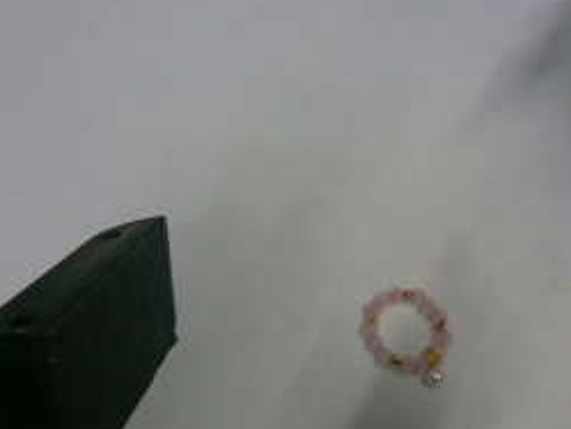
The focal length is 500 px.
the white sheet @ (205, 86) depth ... 20.6 centimeters
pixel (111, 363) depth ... 7.8 centimeters
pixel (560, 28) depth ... 22.8 centimeters
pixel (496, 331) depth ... 15.2 centimeters
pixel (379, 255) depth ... 16.7 centimeters
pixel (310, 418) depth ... 14.0 centimeters
